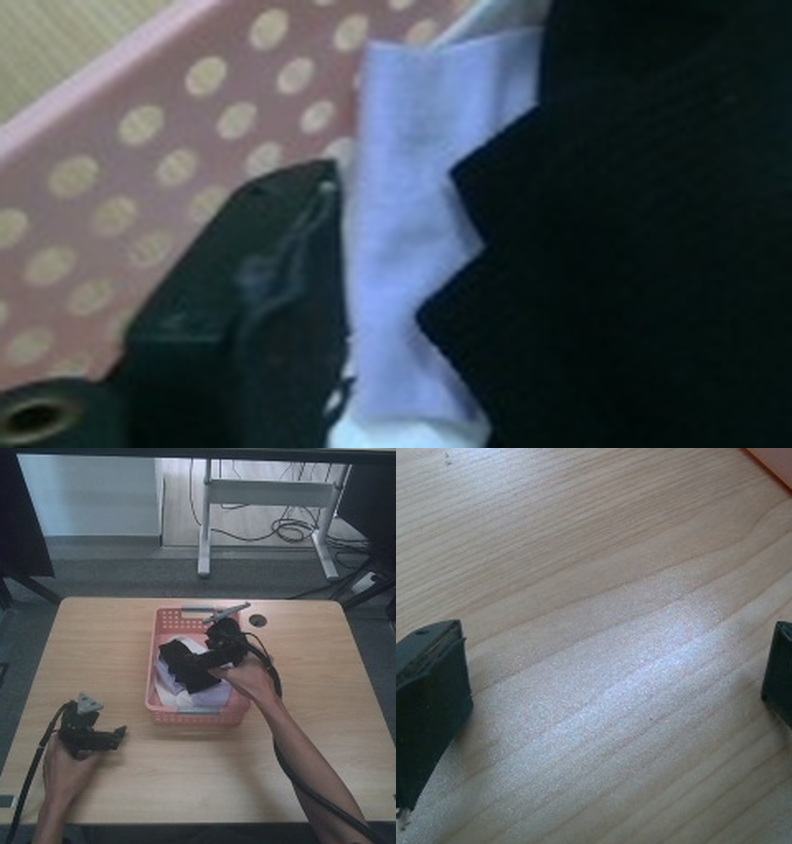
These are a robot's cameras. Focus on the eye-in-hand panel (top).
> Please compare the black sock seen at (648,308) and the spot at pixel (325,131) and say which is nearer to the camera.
black sock seen at (648,308)
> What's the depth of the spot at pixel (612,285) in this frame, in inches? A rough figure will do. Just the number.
7
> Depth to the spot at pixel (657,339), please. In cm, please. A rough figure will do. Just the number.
17
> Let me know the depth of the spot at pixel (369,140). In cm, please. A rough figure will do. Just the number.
21
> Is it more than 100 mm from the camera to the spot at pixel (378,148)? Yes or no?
yes
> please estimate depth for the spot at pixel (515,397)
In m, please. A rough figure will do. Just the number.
0.18
